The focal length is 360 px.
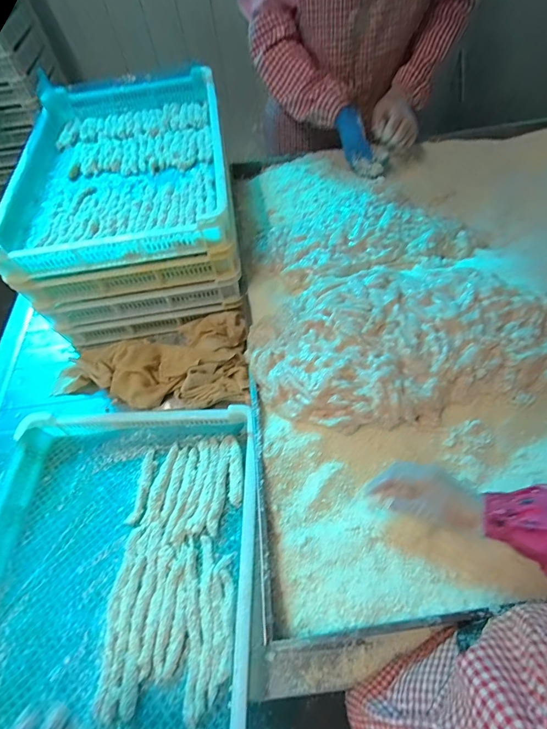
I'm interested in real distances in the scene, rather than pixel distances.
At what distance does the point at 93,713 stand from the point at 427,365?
61.0 cm

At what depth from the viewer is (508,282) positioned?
0.580m

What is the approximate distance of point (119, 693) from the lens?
0.394 meters

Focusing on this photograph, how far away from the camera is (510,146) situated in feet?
3.217

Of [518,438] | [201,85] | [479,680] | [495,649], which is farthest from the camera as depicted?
[201,85]

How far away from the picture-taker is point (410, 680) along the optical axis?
0.340 metres

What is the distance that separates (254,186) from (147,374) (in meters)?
0.545

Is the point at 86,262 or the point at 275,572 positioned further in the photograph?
the point at 86,262

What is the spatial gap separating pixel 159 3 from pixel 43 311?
1.679 meters

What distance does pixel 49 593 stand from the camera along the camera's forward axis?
1.577ft

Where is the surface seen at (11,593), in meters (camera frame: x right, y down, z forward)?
(-0.368, 0.326, 0.487)

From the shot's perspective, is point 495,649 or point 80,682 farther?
point 80,682

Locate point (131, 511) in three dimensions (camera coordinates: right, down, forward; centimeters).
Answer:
(-21.4, 22.8, 53.2)

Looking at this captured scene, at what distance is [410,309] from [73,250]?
540 mm

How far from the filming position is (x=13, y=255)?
0.590 metres

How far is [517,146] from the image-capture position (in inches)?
38.44

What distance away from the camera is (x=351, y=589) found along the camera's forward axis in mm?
398

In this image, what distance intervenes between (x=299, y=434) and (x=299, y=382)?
77 millimetres

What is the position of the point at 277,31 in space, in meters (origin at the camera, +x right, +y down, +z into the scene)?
(0.014, -0.730, 0.872)

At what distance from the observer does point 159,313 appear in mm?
730

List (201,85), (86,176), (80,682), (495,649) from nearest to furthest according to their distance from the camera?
(495,649) < (80,682) < (86,176) < (201,85)

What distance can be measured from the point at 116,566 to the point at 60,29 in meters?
2.120

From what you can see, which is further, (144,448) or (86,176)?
(86,176)
